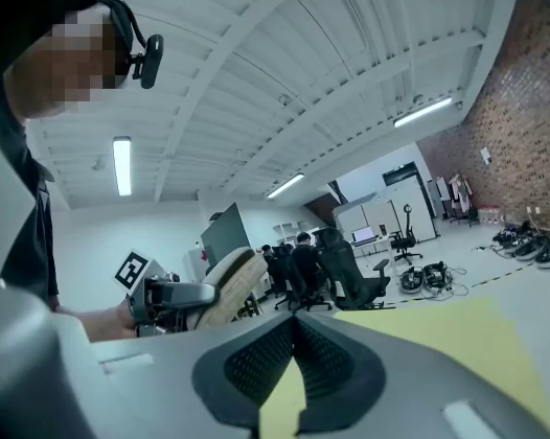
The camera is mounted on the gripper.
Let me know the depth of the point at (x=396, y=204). 365 cm
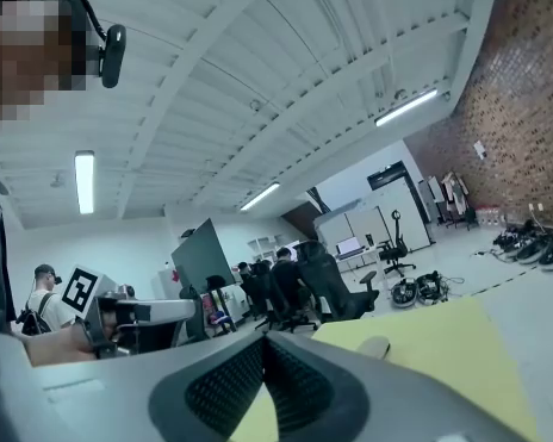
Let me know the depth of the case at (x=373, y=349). 35 cm
